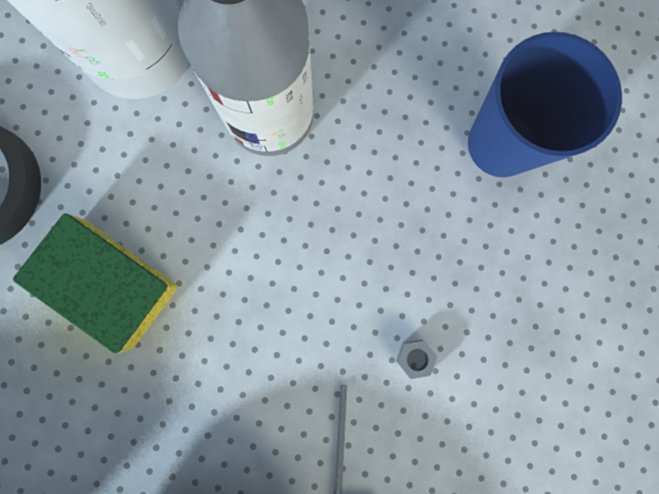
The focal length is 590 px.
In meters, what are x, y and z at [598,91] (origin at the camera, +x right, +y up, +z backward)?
(0.171, 0.099, -0.362)

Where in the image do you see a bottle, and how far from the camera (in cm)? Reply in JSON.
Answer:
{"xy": [248, 45], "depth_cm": 28.7}

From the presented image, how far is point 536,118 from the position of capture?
440 mm

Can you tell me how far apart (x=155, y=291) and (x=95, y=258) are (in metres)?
0.048

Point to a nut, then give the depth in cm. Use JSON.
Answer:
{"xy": [428, 360], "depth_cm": 43.0}

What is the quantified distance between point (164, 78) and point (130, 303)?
17.0 cm

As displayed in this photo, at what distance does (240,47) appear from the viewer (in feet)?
0.943

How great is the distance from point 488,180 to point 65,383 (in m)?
0.353

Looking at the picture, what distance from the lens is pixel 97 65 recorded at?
1.291ft

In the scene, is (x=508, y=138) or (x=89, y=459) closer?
(x=508, y=138)

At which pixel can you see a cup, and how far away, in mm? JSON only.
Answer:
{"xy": [545, 105], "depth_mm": 420}

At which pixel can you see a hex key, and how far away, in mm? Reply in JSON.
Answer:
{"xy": [341, 457], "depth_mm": 431}

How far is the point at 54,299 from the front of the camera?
0.410 m

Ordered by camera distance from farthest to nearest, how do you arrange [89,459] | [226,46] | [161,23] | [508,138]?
[89,459], [161,23], [508,138], [226,46]

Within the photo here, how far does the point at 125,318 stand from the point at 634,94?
427 mm

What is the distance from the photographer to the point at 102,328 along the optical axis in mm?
408

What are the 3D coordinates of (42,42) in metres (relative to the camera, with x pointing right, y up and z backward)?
(-0.224, 0.160, -0.462)

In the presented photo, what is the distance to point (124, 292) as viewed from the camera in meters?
0.411

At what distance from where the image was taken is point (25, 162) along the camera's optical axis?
17.02 inches

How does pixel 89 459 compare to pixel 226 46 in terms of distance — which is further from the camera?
pixel 89 459

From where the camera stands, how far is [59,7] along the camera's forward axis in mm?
317
